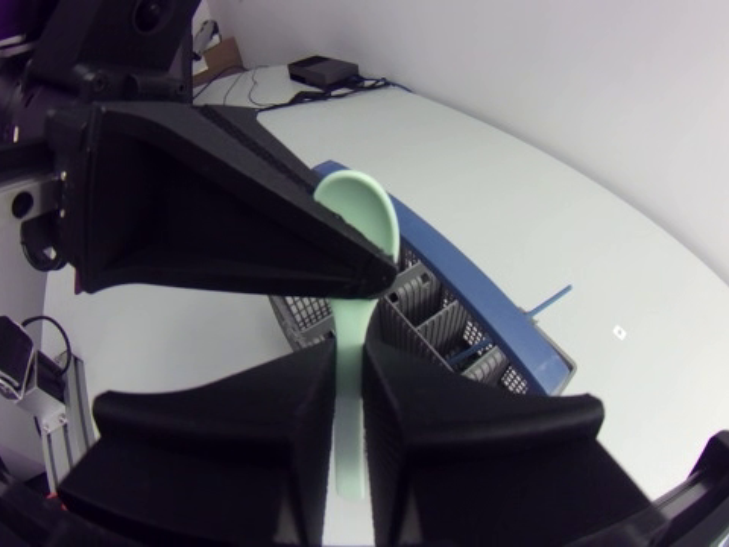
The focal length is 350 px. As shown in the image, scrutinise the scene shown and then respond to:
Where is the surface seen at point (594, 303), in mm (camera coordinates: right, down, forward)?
(291, 41, 367)

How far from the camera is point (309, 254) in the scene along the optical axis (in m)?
0.090

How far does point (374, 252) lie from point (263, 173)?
1.40 inches

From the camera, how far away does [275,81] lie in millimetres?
1005

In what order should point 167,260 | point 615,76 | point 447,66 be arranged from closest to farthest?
1. point 167,260
2. point 615,76
3. point 447,66

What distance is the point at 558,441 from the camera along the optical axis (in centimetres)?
3.8

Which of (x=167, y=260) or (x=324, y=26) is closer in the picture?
(x=167, y=260)

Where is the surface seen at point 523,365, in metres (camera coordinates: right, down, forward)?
(0.065, 0.038, 0.127)

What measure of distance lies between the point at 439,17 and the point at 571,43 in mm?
315

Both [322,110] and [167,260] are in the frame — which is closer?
[167,260]

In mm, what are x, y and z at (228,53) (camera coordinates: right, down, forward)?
(-816, -1319, 1660)

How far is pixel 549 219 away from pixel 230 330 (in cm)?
47.6

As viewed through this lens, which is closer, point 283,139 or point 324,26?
point 283,139

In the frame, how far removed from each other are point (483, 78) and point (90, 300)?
0.874 meters

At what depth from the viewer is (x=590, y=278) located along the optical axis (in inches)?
15.40

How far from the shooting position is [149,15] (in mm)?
75

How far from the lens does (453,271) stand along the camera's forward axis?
157mm

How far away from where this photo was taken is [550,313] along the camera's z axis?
1.212ft

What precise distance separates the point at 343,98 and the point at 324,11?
39.9 centimetres

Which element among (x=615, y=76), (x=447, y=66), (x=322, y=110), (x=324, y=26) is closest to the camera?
(x=615, y=76)

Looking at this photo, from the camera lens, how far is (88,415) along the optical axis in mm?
321

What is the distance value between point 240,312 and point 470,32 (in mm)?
676

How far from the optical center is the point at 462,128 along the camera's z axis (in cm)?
65.8
